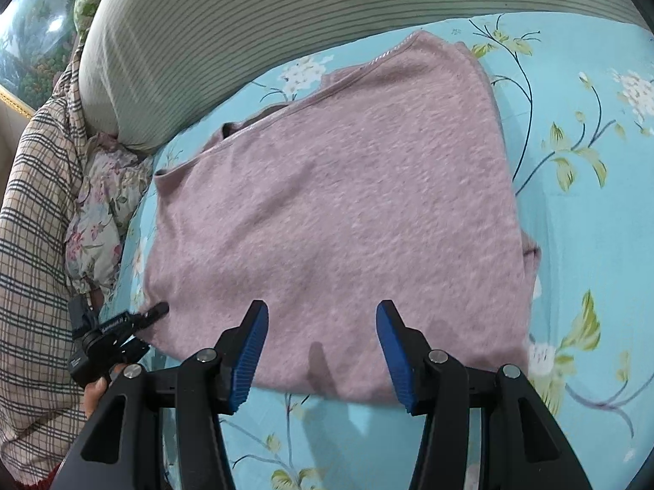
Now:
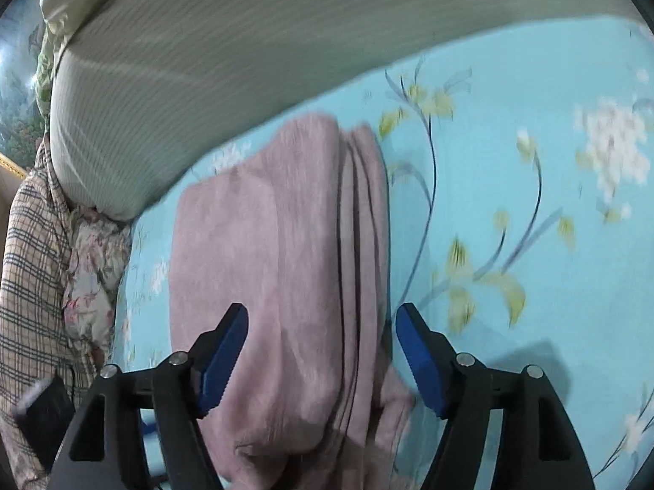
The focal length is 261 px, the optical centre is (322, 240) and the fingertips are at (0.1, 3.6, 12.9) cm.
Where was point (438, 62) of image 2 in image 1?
[512, 21]
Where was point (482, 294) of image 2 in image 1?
[577, 160]
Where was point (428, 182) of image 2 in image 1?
[523, 87]
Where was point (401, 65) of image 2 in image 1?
[481, 17]
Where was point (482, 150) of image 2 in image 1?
[557, 77]
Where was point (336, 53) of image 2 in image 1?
out of view
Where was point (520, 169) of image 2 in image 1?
[585, 92]
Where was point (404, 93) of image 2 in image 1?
[489, 34]
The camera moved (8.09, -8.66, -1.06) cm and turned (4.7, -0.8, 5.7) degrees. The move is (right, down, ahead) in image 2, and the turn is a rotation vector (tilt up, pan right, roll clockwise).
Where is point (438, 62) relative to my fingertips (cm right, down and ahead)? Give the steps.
Same point in image 1: (512, 21)
Lens distortion: too large to triangulate
Estimated depth ≈ 16.7 cm
Right of the camera ≈ 9.8 cm
Down from the camera ≈ -15.1 cm
From the fingertips = (right, down, depth) - fingertips = (9.8, -15.1, 16.7) - (0.1, 3.6, 12.9) = (9.7, -18.7, 3.8) cm
Between the fingers? no
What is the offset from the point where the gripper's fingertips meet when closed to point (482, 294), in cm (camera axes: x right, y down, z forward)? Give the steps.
Same point in image 1: (577, 160)
Lens distortion: too large to triangulate
Estimated depth ≈ 11.2 cm
Right of the camera ≈ 8.0 cm
Down from the camera ≈ 2.7 cm
From the fingertips = (right, down, depth) - fingertips = (8.0, 2.7, 11.2) - (0.1, 3.6, 12.9) = (7.9, -0.9, -1.7) cm
Between the fingers? no
